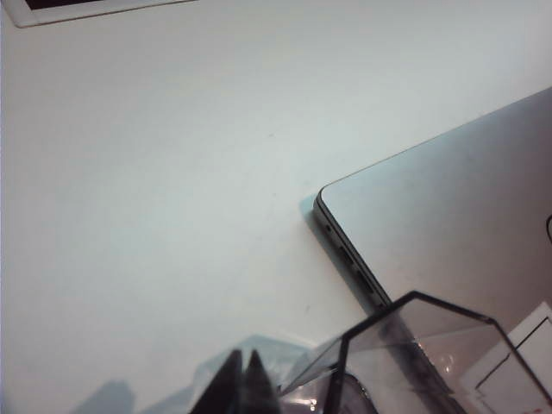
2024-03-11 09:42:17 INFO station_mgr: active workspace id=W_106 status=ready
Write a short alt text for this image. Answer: A closed silver laptop-like device lies on a plain white surface, with a clear dark-edged object in front of it.
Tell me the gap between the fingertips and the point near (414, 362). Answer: Distance from the fingertips to the point near (414, 362): 15.7 centimetres.
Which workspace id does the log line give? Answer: The workspace id is W_106.
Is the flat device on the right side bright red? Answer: No, it's silver-grey.
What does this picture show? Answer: It shows a pale tabletop with a flat silver device at the right and a transparent, dark-rimmed object near the bottom.
